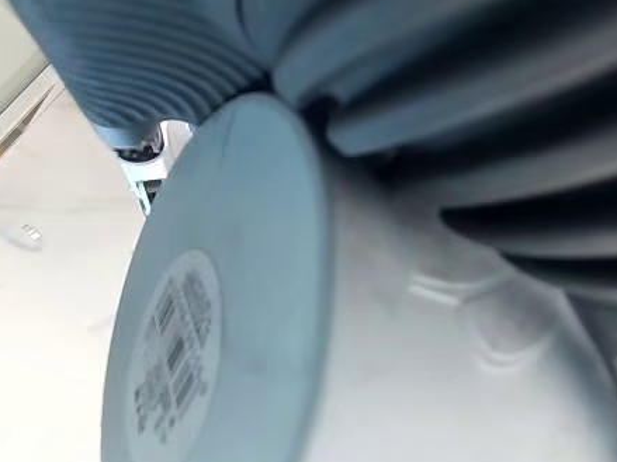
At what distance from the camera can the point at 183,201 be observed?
9.0cm

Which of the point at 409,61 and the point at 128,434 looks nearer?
the point at 409,61

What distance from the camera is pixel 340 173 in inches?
2.63

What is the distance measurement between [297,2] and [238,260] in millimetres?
41

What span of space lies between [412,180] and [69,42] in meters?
0.066

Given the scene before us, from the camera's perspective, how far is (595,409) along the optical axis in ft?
0.251

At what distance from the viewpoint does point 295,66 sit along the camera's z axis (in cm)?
6.7

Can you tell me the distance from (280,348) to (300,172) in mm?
27

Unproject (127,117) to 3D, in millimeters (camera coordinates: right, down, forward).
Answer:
(-40, -25, 92)

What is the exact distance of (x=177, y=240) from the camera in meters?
0.088

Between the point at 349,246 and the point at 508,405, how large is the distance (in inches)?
1.49

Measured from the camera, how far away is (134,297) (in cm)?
9.7

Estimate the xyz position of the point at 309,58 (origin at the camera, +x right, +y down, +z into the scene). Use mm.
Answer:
(0, -26, 65)

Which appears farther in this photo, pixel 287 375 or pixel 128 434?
pixel 128 434

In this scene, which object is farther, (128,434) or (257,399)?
(128,434)

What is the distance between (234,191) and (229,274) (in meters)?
0.016

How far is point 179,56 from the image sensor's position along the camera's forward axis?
0.079 metres

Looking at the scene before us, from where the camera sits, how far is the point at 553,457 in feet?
0.238

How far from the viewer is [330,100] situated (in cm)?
7.0

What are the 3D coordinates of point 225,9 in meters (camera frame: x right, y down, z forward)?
(-0.013, -0.036, 0.068)
